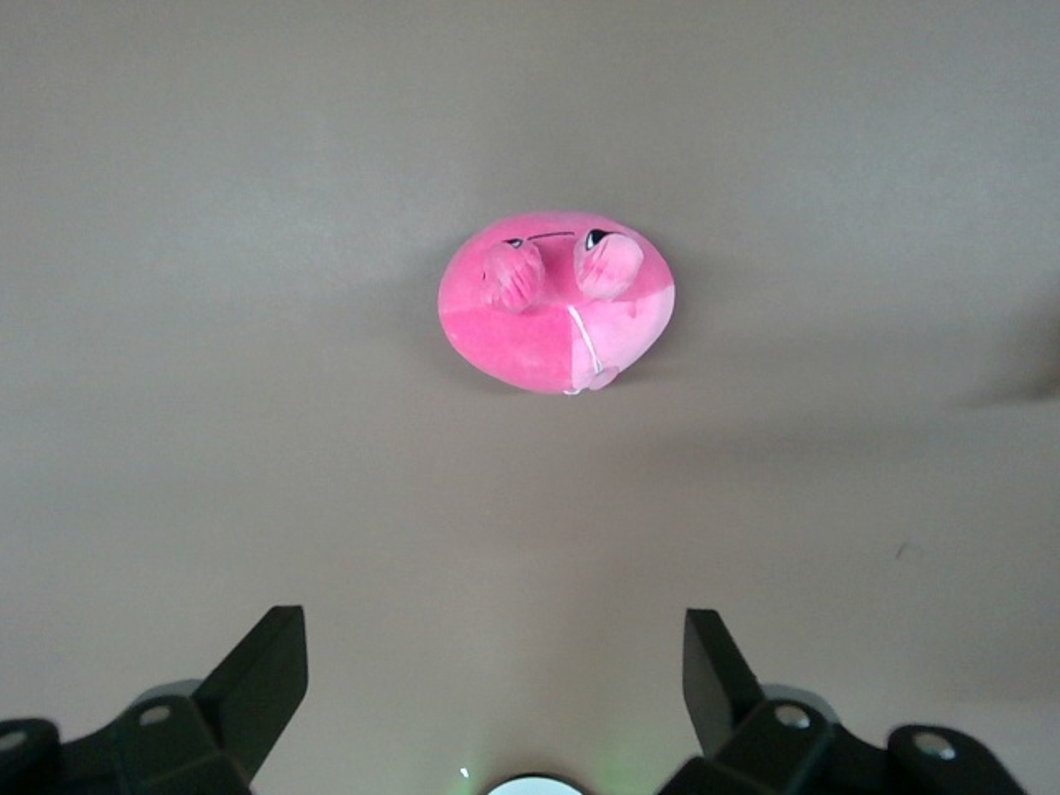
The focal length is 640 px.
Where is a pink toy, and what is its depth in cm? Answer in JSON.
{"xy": [554, 298], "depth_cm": 45.6}
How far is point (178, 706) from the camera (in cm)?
11.4
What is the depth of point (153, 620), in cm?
68.3
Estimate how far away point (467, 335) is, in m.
0.499
